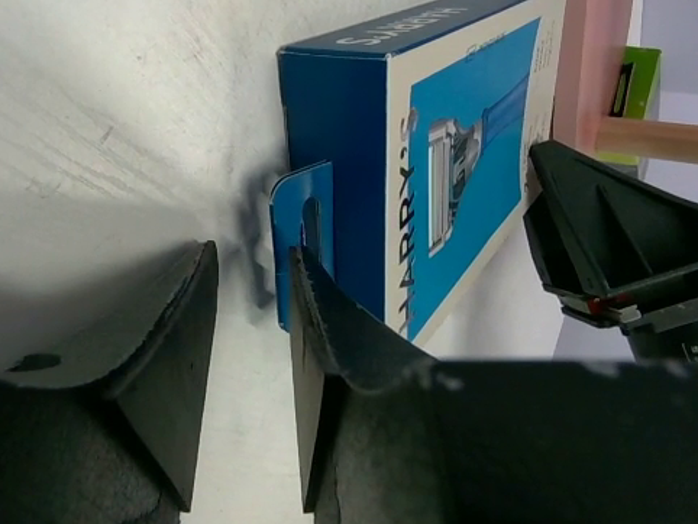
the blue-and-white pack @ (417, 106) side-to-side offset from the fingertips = 4.5 cm right
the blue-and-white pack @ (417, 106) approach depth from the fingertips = 3.6 cm
